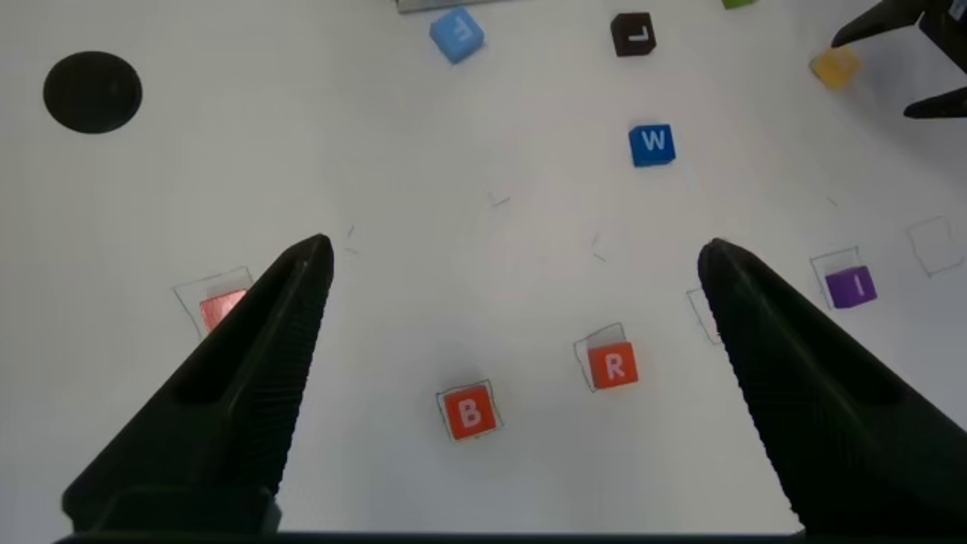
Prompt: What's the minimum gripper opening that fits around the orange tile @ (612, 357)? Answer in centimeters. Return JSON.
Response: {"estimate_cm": 3.4}

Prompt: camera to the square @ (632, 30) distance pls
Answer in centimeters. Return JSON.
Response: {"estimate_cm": 39.2}

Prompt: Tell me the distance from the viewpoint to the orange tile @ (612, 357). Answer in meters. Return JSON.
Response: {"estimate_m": 0.356}

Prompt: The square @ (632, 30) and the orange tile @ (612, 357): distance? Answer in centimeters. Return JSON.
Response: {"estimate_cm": 26.1}

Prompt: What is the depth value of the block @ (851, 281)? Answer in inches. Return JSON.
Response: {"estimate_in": 15.9}

